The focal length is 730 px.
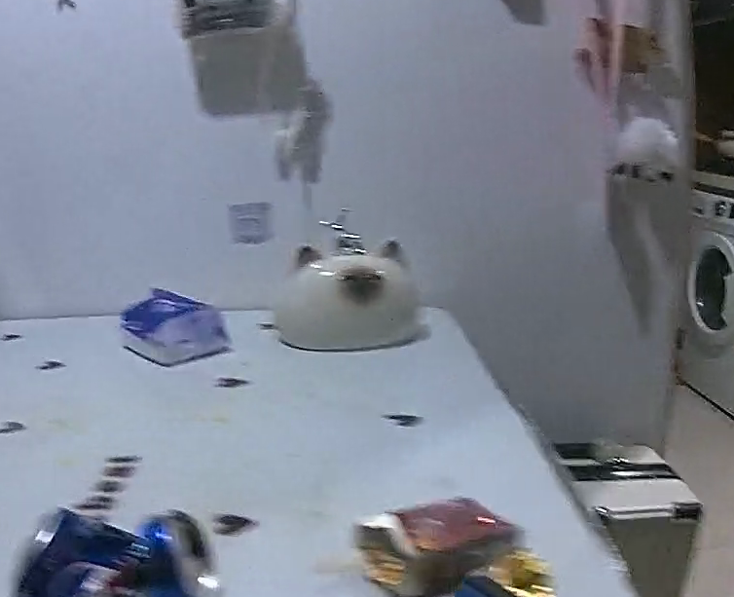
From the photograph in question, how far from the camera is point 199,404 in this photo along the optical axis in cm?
68.3

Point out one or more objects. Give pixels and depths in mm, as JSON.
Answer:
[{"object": "crushed blue can", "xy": [115, 569], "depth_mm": 330}, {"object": "blue tissue pack", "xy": [173, 326], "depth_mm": 794}, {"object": "white cat-shaped container", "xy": [349, 303], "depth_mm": 834}]

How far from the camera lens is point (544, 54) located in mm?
991

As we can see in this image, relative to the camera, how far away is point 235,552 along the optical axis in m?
0.428

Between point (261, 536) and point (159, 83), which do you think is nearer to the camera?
point (261, 536)

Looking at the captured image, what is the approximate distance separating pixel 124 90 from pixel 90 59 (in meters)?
0.069

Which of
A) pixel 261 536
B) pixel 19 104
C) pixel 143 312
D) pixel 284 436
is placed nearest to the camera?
pixel 261 536

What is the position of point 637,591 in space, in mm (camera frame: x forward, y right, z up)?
(922, 400, -389)

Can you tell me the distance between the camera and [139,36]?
945 millimetres

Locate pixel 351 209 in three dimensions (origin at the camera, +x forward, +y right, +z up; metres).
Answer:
(1.023, -0.019, 0.125)

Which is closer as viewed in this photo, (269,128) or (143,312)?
(143,312)

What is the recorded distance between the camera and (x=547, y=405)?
109.8 centimetres

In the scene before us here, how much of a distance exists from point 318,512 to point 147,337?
0.400 m

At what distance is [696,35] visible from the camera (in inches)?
115.73

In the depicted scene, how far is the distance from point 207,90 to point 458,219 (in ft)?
1.285

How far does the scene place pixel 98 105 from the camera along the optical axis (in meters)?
0.961

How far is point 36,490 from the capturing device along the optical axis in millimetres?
496

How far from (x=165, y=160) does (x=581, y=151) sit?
1.955 ft
